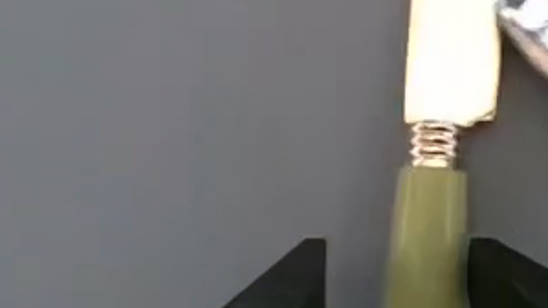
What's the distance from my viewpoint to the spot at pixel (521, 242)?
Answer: 10.4 centimeters
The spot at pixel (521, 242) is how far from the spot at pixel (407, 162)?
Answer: 2.6 centimeters
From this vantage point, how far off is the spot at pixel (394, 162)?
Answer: 11.2 centimeters
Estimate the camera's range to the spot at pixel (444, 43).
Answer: 10.9 centimeters
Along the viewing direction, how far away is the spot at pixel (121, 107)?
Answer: 13.0 centimeters
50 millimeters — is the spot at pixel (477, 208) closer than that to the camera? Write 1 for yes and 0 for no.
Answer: 0
